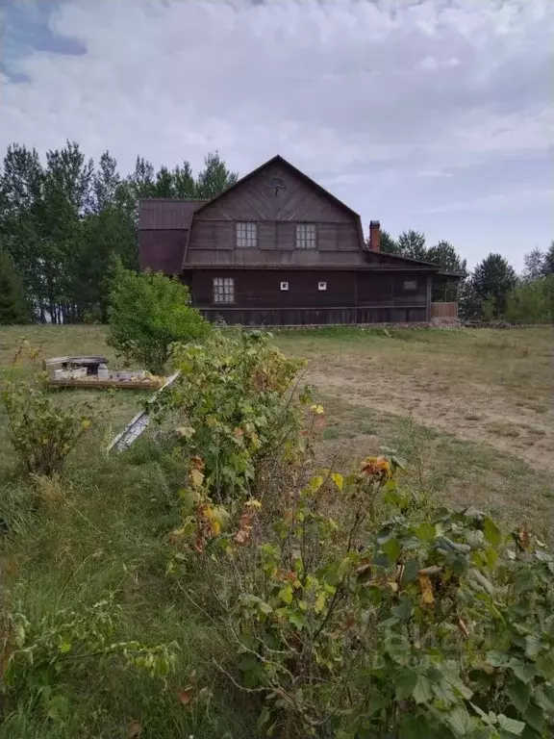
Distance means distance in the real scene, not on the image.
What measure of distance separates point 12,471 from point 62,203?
141ft

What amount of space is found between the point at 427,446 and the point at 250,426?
3.54 m

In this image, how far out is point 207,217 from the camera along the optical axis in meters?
24.1

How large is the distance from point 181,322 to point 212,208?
15.9m

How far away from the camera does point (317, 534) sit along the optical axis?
239cm

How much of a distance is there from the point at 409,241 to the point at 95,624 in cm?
5423

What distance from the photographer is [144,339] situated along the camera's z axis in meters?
9.77

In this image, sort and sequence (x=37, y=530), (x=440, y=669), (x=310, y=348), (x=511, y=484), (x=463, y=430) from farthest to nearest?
1. (x=310, y=348)
2. (x=463, y=430)
3. (x=511, y=484)
4. (x=37, y=530)
5. (x=440, y=669)

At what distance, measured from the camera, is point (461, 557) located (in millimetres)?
1327

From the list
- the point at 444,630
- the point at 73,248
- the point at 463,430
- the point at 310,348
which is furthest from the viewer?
the point at 73,248

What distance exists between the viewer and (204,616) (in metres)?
2.72

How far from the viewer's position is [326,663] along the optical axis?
198 centimetres

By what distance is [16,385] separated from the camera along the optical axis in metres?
4.34

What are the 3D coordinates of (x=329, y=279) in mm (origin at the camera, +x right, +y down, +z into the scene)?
(2463, -4226, 24781)

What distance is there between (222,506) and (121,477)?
6.13 feet

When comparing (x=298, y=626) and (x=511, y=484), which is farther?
(x=511, y=484)

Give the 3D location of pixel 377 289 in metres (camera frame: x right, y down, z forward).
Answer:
(4.83, -3.86, 25.36)

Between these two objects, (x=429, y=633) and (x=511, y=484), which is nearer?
(x=429, y=633)

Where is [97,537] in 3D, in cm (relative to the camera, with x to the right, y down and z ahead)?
(-113, 106, 332)

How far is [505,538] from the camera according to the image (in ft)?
5.67

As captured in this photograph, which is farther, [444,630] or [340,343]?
[340,343]

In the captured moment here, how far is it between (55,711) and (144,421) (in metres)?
4.37

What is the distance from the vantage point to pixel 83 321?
123 ft
